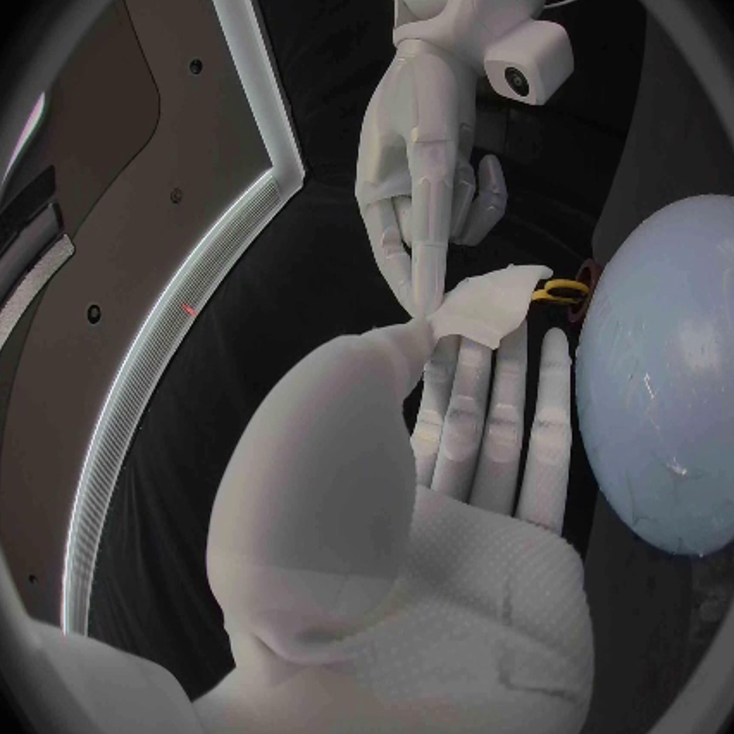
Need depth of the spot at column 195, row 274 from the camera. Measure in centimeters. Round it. 107 cm from the camera.
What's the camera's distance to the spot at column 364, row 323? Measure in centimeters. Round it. The camera is 84 cm from the spot at column 364, row 323.
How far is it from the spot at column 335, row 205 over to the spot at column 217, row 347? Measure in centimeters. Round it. That's roughly 85 cm.
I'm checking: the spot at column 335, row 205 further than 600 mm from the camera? yes
